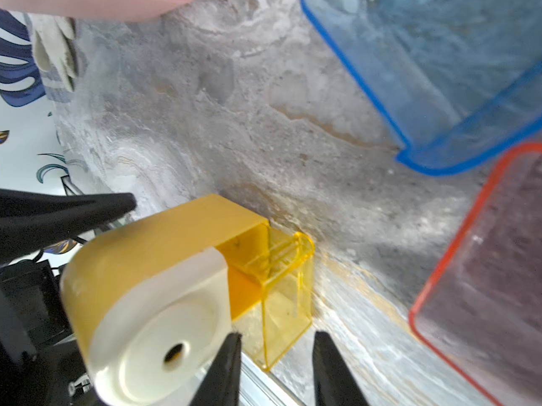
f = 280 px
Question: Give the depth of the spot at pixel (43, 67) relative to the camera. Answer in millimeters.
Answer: 360 millimeters

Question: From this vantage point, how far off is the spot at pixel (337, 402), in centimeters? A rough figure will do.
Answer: 7 centimeters

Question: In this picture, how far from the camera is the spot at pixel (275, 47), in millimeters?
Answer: 111 millimeters

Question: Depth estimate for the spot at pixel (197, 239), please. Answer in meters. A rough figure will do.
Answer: 0.13 meters

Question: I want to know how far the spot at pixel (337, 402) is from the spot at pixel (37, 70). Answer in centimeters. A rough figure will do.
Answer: 66 centimeters

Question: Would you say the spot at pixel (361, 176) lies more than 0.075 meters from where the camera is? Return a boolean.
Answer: True

